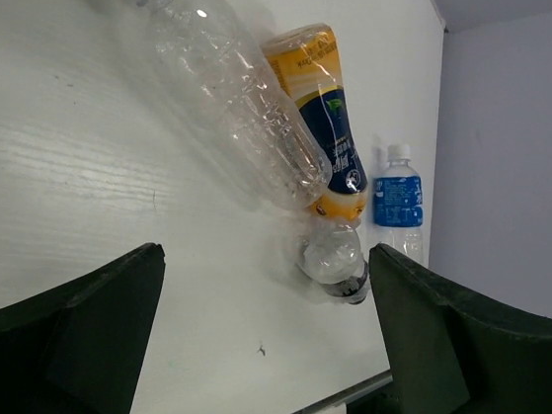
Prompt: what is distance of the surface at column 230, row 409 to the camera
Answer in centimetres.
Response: The depth is 32.7cm.

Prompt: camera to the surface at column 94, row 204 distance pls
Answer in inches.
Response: The surface at column 94, row 204 sits about 9.0in away.

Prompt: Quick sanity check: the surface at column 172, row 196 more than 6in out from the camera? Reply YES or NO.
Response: YES

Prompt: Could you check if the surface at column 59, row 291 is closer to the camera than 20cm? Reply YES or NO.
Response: YES

